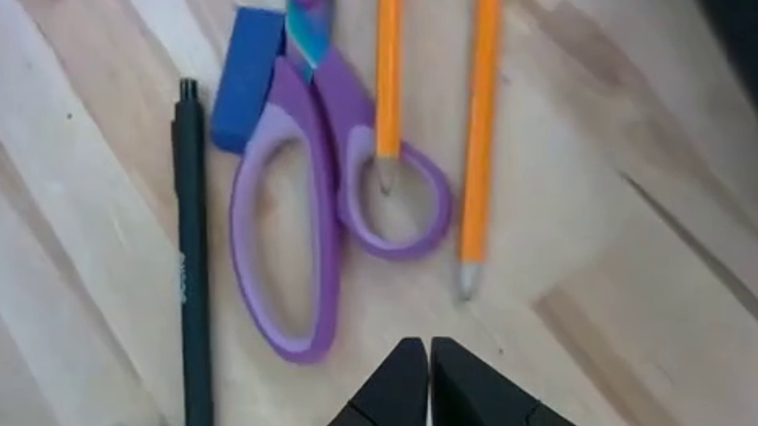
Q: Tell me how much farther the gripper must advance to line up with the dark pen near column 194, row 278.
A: about 8.2 centimeters
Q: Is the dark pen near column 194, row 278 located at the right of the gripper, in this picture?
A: no
